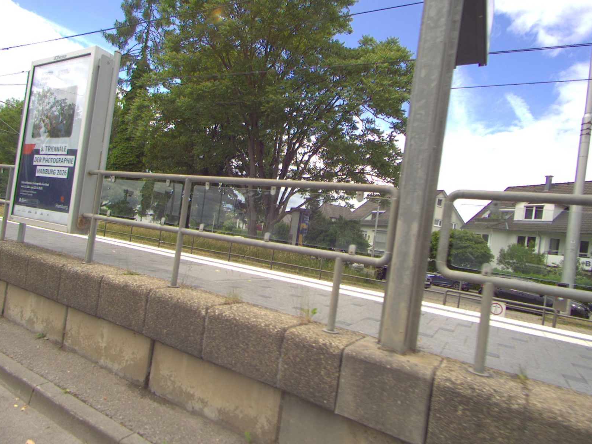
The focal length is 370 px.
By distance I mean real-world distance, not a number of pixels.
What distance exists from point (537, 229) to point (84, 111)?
3997 cm

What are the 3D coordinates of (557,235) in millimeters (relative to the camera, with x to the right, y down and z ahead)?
(23625, 1262, 34494)

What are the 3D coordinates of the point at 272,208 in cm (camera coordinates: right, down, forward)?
(-138, -72, 2085)

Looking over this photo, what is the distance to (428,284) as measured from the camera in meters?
2.09

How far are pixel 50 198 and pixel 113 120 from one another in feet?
3.50

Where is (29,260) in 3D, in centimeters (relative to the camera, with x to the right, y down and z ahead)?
(-268, 38, 351)

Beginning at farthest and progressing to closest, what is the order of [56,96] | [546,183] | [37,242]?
[546,183], [37,242], [56,96]

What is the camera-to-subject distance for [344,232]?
1923 cm

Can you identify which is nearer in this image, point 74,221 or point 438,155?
point 438,155

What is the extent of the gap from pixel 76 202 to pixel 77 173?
28 centimetres

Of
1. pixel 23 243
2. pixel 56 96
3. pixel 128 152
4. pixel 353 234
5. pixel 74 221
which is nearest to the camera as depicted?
pixel 74 221

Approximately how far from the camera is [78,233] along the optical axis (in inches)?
142

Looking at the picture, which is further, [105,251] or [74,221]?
[105,251]

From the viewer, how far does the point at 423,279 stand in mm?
2114

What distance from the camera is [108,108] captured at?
3.69 meters

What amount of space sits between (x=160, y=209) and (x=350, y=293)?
39.0m

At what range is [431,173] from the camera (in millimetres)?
2061

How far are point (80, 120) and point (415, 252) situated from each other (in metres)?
3.51

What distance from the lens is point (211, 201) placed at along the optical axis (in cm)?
2996

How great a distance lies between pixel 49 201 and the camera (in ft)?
12.4

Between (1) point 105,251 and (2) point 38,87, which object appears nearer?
(2) point 38,87

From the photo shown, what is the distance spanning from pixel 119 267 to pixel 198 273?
0.89 m

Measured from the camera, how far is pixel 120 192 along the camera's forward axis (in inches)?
1030
